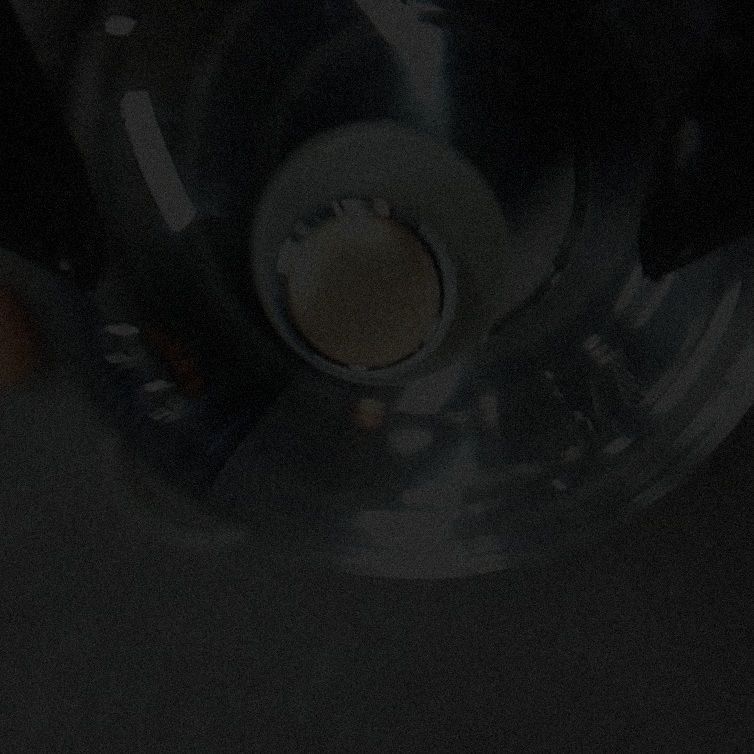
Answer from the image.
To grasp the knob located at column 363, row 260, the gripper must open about 1.5 inches.
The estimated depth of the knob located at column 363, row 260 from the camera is 7.6 inches.
